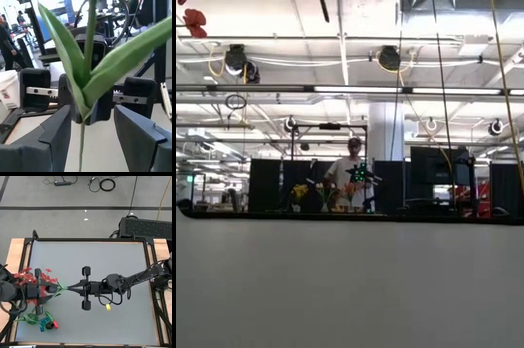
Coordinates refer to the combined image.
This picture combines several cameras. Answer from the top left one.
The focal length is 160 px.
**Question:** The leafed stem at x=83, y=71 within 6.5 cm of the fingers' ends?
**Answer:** yep

